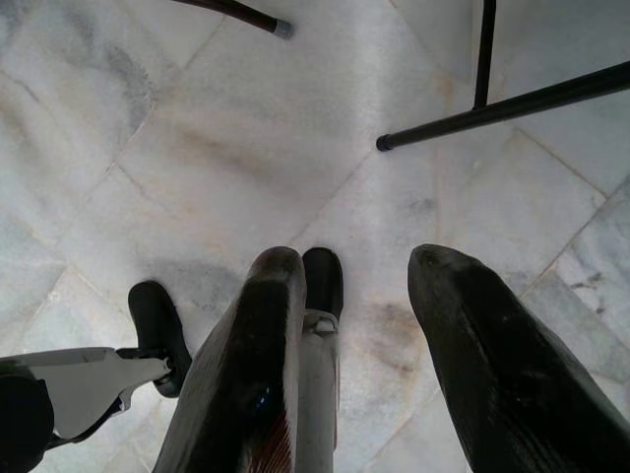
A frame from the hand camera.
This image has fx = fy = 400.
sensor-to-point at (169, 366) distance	62 cm
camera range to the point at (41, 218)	68 cm
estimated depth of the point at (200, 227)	64 cm
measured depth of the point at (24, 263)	68 cm
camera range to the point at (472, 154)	60 cm
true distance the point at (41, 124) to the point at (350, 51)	53 cm
